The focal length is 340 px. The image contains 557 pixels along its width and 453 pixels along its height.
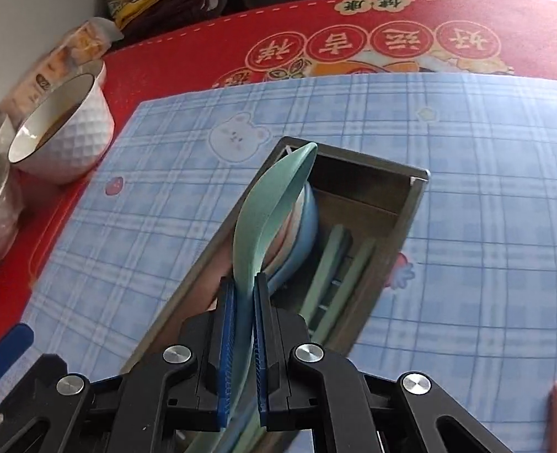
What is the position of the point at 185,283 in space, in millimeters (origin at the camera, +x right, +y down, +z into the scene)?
(-50, 31, 179)

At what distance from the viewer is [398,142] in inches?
9.23

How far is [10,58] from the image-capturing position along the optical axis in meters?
0.504

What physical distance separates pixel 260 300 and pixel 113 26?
2.485 feet

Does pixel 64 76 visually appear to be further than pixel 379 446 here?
Yes

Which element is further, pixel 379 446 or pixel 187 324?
pixel 187 324

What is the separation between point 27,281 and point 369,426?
368 millimetres

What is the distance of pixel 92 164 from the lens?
0.347 meters

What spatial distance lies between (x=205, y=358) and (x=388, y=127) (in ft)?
0.725

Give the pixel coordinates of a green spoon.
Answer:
(267, 216)

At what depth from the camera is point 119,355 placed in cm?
21.2

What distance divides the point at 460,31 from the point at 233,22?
323mm

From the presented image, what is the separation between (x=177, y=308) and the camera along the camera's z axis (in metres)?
0.173

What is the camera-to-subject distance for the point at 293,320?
0.096m

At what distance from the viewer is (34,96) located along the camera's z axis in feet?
1.593

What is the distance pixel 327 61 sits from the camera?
0.314 m

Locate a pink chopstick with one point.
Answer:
(555, 431)

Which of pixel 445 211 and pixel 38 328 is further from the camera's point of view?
pixel 38 328

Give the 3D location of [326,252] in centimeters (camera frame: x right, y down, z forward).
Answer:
(2.9, 1.6, 20.4)

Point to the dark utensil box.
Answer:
[405,205]
